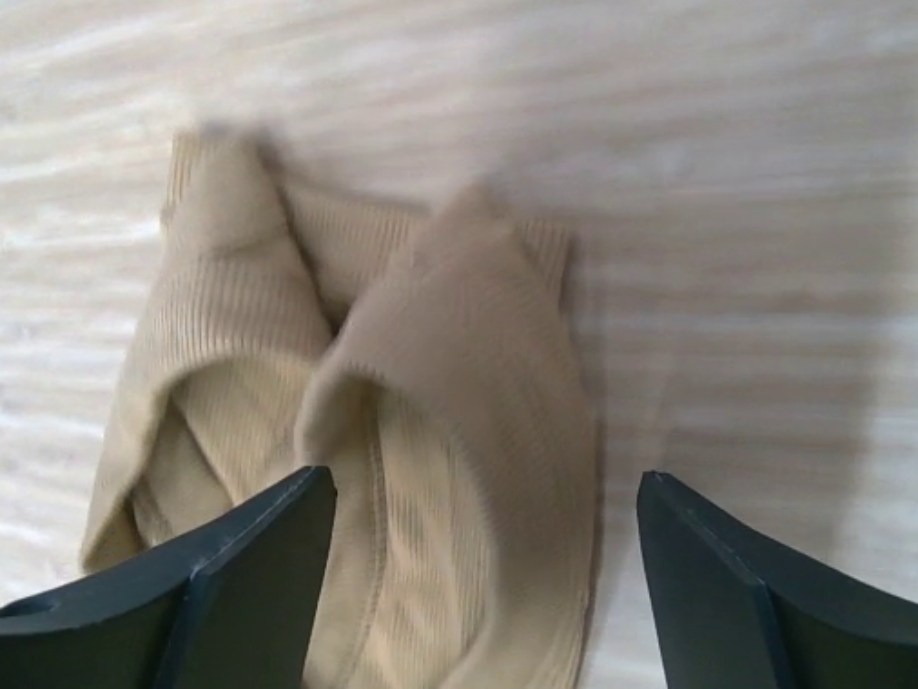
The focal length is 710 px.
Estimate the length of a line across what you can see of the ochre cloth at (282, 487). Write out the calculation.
Actual size ≈ 12.1 cm
Edges: (104, 449), (589, 555)
Apparent size = √((589 - 104)² + (555 - 449)²) = 496 px
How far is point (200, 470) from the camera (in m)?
0.190
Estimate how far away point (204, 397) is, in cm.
17.8
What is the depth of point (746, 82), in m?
0.126
